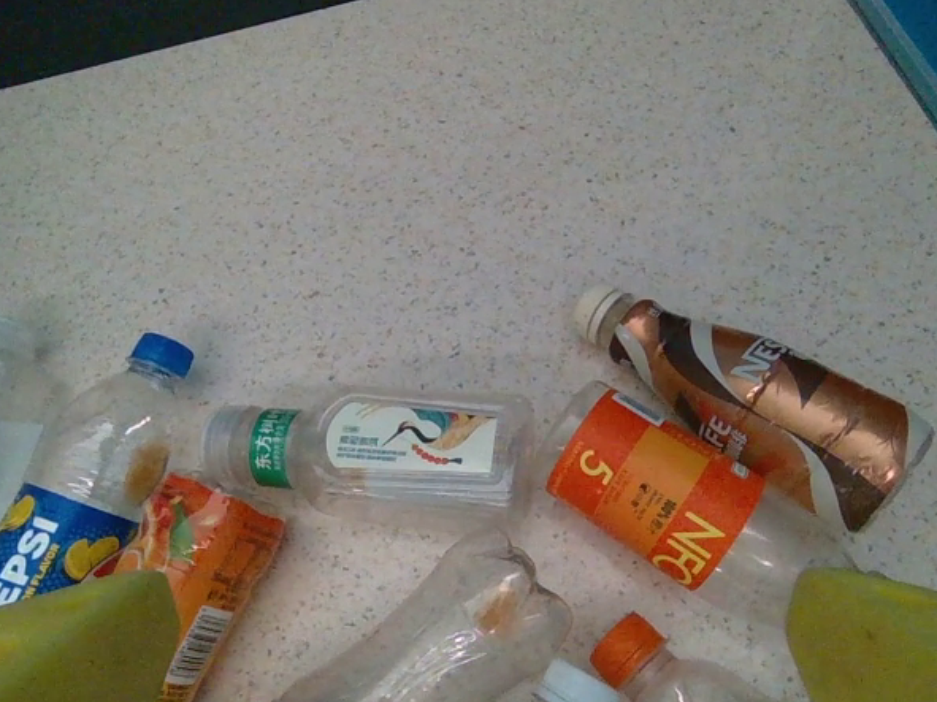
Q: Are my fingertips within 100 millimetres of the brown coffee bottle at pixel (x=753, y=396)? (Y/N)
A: N
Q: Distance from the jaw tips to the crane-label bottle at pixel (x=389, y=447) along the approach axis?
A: Roughly 163 millimetres
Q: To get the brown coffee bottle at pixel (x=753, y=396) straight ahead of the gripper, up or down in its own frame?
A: Down
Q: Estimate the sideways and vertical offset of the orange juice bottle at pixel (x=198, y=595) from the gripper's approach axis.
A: 119 millimetres to the left, then 133 millimetres down
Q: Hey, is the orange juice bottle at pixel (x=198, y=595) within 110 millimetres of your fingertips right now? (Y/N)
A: N
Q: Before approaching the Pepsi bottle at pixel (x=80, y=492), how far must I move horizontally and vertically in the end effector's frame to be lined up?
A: 190 millimetres to the left, then 111 millimetres down
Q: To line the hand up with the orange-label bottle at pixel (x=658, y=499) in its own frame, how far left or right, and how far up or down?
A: 74 millimetres to the right, then 86 millimetres down
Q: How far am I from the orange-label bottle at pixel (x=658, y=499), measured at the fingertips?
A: Roughly 176 millimetres
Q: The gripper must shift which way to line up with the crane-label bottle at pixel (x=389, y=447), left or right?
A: Left
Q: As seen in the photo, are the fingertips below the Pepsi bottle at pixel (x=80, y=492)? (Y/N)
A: Y
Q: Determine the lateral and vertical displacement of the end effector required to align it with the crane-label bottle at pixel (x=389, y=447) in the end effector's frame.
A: 38 millimetres to the left, then 80 millimetres down
